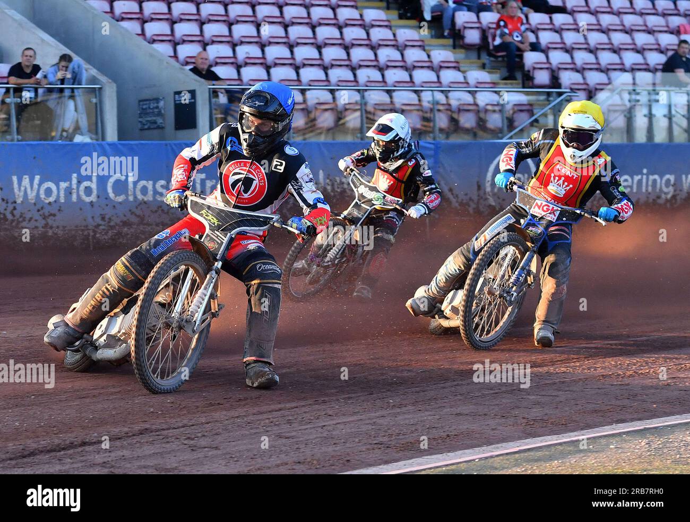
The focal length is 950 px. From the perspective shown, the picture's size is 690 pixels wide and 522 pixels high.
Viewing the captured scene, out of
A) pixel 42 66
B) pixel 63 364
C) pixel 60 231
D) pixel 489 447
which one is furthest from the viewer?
pixel 42 66

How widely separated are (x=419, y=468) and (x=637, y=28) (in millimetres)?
19182

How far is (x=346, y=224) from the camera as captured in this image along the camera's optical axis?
10.4 metres

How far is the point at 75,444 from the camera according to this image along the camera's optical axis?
541cm

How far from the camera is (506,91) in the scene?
15.1 m

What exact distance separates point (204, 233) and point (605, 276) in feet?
25.2

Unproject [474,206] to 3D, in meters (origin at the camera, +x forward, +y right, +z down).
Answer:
(15.27, 2.09, -0.87)

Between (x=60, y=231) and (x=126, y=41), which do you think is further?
(x=126, y=41)

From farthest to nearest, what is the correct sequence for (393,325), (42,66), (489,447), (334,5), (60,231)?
(334,5) > (42,66) > (60,231) > (393,325) > (489,447)

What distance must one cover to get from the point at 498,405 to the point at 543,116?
31.8 feet

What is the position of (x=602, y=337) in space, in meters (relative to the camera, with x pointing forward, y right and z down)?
(9.26, 2.52, 0.75)

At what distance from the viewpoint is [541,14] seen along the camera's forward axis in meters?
20.8

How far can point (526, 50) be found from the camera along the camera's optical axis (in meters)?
19.6

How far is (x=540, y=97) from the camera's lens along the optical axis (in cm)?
1538

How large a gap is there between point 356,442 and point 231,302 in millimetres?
5165

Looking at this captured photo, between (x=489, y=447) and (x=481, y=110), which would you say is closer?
(x=489, y=447)

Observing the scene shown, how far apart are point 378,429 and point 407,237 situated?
28.7 ft

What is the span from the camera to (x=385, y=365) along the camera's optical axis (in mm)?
7844

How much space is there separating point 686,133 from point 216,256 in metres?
12.0

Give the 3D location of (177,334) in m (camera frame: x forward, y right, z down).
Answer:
(6.68, -1.18, 0.52)

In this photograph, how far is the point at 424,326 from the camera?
970cm

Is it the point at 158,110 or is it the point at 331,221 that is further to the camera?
the point at 158,110

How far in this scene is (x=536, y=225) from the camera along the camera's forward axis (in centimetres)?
866
